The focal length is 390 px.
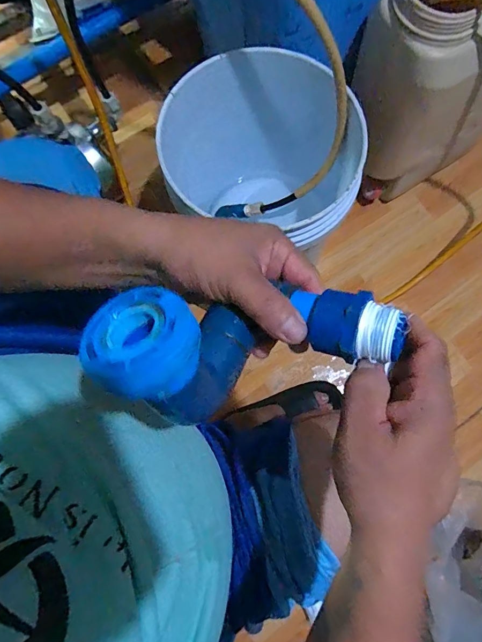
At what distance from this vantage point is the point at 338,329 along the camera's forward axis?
8.94 inches

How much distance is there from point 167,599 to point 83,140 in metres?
0.716

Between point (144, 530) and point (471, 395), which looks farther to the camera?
point (471, 395)

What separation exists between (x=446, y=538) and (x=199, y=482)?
42.3cm

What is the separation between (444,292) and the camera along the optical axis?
0.776m

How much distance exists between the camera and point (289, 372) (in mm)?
767

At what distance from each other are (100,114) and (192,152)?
0.177 metres

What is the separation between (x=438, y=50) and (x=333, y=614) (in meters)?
0.633

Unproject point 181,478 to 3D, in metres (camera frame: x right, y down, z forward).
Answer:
(-0.043, 0.122, 0.305)

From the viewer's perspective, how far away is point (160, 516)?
27.8cm

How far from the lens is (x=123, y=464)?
28.3 centimetres

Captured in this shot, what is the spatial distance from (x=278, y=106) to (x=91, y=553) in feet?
2.253

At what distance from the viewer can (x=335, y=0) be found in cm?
53.4

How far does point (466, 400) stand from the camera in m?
0.720

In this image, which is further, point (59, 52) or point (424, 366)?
point (59, 52)

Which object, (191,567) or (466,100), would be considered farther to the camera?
(466,100)

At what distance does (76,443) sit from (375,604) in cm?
20.8

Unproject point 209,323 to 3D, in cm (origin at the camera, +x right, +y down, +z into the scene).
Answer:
(-1.8, 0.2, 24.9)

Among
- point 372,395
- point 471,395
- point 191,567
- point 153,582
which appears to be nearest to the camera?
point 372,395

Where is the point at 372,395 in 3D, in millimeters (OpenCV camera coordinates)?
(73, 41, 203)

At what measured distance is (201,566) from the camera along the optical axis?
11.39 inches

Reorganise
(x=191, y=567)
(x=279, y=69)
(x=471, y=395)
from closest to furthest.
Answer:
(x=191, y=567) < (x=279, y=69) < (x=471, y=395)

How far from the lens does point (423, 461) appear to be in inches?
7.26
